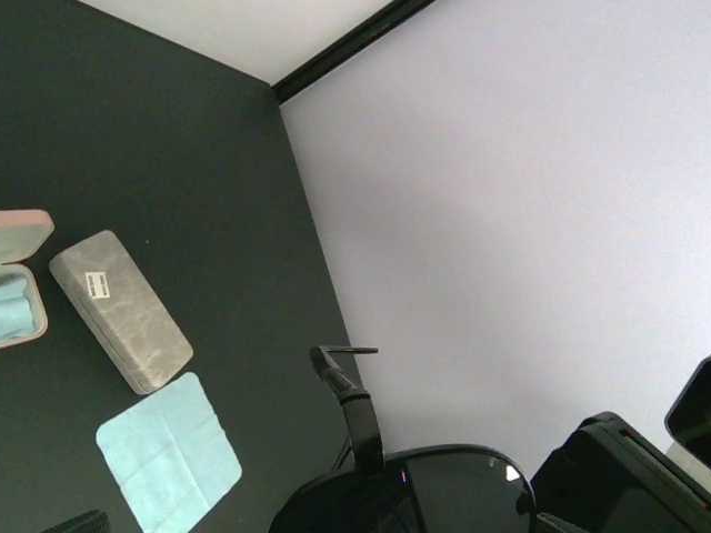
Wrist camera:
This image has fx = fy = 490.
The estimated depth of the spot at pixel (550, 57) from the camera is 72.7 centimeters.
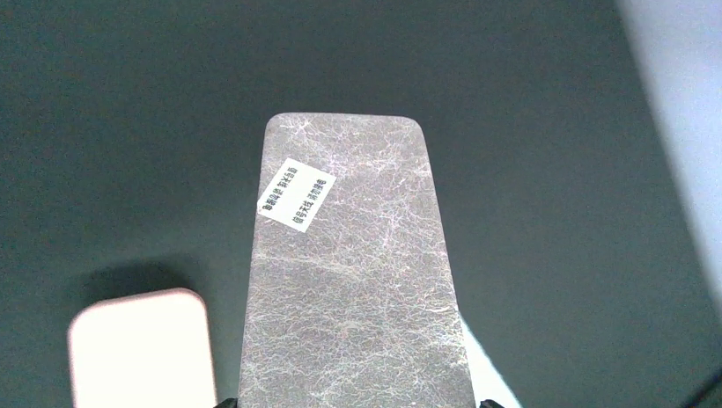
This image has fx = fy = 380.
The estimated depth of the spot at pixel (174, 156) from the camera is 25.3 centimeters.
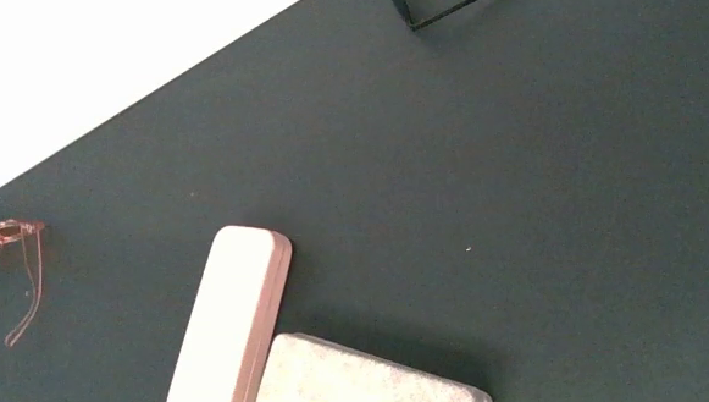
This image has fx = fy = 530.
The estimated depth of the spot at pixel (673, 16) from the camera is 32.9 centimeters.
